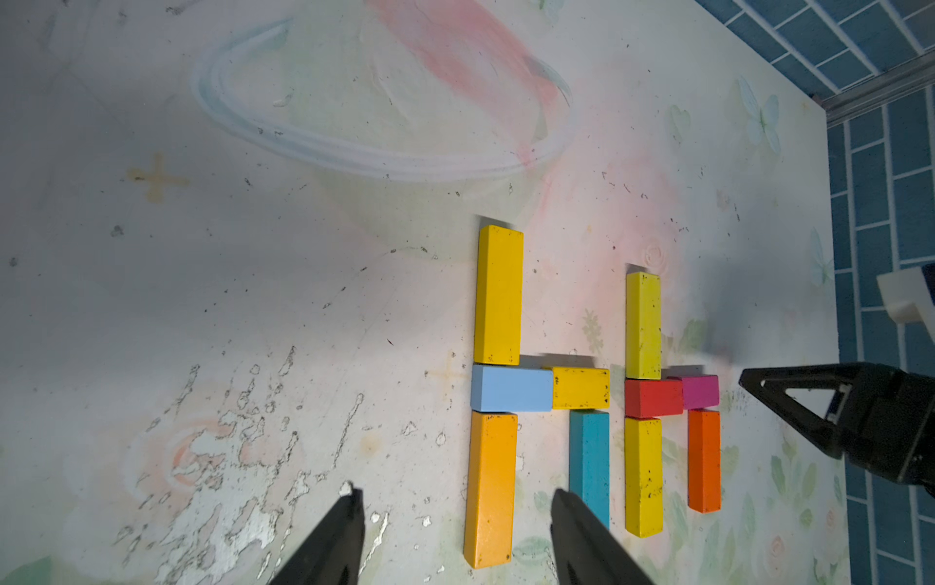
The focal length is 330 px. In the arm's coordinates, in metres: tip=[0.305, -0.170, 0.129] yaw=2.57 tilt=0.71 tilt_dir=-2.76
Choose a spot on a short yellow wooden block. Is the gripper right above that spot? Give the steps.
Short yellow wooden block: at (498, 318)
Where the gripper would land: (372, 416)
Offset right in the picture ≈ 0.080 m
Offset up in the picture ≈ 0.056 m
Picture right, in the arm's axes = (cos(yaw), sin(yaw)) = (cos(2.57), sin(2.57)) = (-0.841, 0.541)
Picture up, in the arm's axes = (-sin(yaw), cos(yaw)) = (-0.541, -0.841)
Move = offset right × picture right + offset up × picture up = 0.080 × (-0.841, 0.541) + 0.056 × (-0.541, -0.841) = (-0.098, -0.004) m
Target = tip + move = (0.305, -0.170) + (-0.098, -0.004) = (0.207, -0.174) m
Length of the move = √((-0.098)² + (-0.004)²) = 0.098 m
Lined up (within 0.02 m)? 0.098 ≥ 0.02, so no
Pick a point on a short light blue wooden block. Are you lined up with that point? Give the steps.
Short light blue wooden block: at (508, 388)
Where the gripper would land: (372, 416)
Offset right in the picture ≈ 0.087 m
Offset up in the picture ≈ 0.012 m
Picture right, in the arm's axes = (cos(yaw), sin(yaw)) = (cos(2.57), sin(2.57)) = (-0.841, 0.541)
Picture up, in the arm's axes = (-sin(yaw), cos(yaw)) = (-0.541, -0.841)
Move = offset right × picture right + offset up × picture up = 0.087 × (-0.841, 0.541) + 0.012 × (-0.541, -0.841) = (-0.080, 0.037) m
Target = tip + move = (0.305, -0.170) + (-0.080, 0.037) = (0.225, -0.133) m
Length of the move = √((-0.080)² + 0.037²) = 0.088 m
Lined up (within 0.02 m)? 0.088 ≥ 0.02, so no
